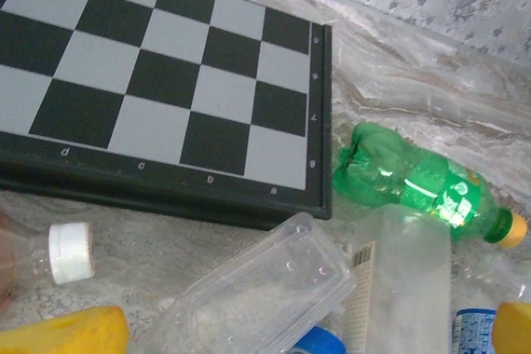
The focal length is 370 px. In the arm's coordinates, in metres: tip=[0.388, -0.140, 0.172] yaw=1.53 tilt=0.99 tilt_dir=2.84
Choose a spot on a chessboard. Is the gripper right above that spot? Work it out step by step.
Chessboard: pixel (158, 75)
Spot straight below the gripper: (232, 352)
Error right in the picture ≈ -0.063 m
Error up in the picture ≈ 0.164 m
Picture right, in the arm's axes = (cos(yaw), sin(yaw)) = (cos(1.53), sin(1.53)) = (0.041, 0.999)
Picture up, in the arm's axes = (-sin(yaw), cos(yaw)) = (-0.999, 0.041)
Move = error right * picture right + error up * picture up = -0.063 * (0.041, 0.999) + 0.164 * (-0.999, 0.041) = (-0.166, -0.056) m
Target = tip + move = (0.388, -0.140) + (-0.166, -0.056) = (0.222, -0.196) m
Length of the move = sqrt((-0.166)^2 + (-0.056)^2) = 0.175 m
Lined up (within 0.02 m)? 0.175 >= 0.02, so no
